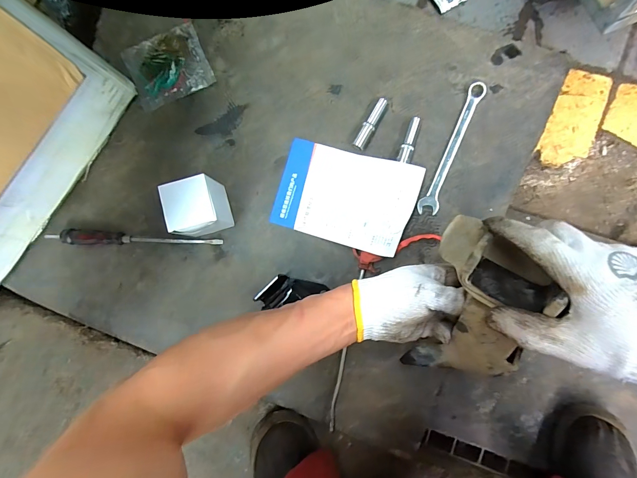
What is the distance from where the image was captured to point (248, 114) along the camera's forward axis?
500mm

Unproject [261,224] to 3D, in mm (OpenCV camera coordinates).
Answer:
(-91, -22, 496)

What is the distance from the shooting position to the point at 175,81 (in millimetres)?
498

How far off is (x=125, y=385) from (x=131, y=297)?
0.267 meters

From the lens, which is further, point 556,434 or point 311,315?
point 556,434

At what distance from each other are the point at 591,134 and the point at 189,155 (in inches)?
24.32

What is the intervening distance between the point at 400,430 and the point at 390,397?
5.1cm

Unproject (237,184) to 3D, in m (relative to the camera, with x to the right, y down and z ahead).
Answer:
(-0.132, -0.089, 0.507)

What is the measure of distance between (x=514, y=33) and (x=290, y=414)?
0.670m

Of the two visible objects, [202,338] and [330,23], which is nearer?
[202,338]

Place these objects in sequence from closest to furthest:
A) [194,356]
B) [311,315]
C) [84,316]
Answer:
[194,356] < [311,315] < [84,316]

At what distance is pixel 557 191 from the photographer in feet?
1.628

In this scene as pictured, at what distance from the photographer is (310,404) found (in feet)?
1.573

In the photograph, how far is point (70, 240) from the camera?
0.491m

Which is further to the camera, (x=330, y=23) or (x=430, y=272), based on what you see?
(x=330, y=23)

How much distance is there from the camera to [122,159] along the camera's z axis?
51.8 centimetres

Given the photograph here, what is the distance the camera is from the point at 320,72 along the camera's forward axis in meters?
0.483

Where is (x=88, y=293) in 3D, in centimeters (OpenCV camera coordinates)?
(-37.2, 8.8, 50.6)

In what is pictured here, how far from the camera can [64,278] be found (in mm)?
507

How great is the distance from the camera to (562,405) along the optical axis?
0.468m

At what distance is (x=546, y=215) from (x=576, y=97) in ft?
0.582

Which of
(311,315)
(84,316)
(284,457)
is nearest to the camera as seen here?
(311,315)

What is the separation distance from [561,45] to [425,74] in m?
0.210
